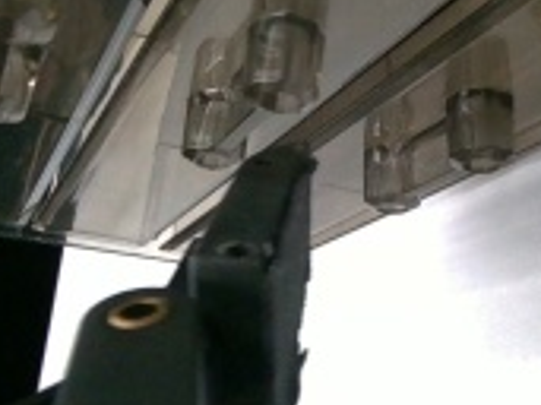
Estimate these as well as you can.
The actual distance between point (112, 242) and point (438, 4) is close to 5.4 in.
In camera coordinates, point (112, 242) has a depth of 7.8 in.
The vector from point (200, 162) to point (245, 365) has a length of 1.5 in.
The camera sees point (140, 71) at a depth of 4.1 in.
